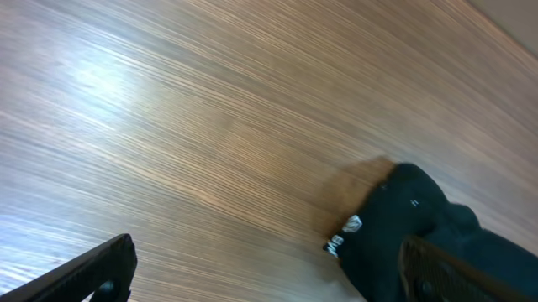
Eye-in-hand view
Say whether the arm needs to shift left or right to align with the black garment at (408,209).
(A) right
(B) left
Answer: A
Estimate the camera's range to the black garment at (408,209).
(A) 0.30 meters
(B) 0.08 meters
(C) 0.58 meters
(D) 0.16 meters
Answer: A
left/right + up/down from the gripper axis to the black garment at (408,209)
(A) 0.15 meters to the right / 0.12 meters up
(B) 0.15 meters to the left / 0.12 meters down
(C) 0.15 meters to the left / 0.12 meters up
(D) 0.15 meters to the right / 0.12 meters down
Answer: D
